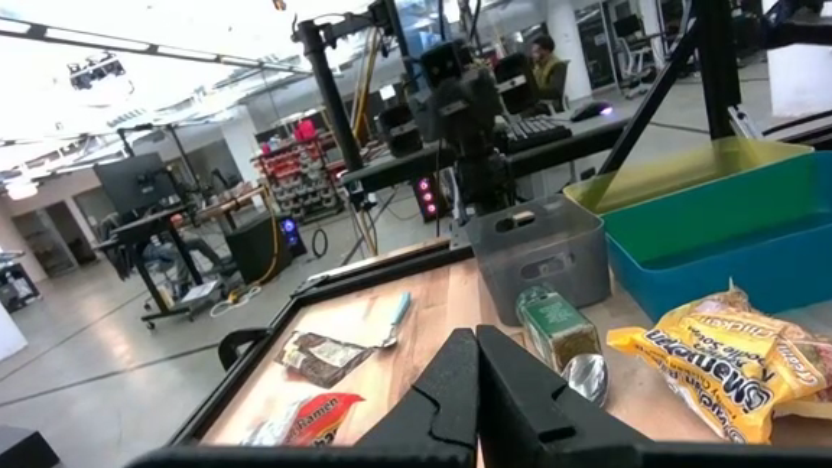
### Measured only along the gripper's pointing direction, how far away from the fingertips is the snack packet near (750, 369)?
Roughly 0.135m.

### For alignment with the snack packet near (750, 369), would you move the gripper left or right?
I'm going with right.

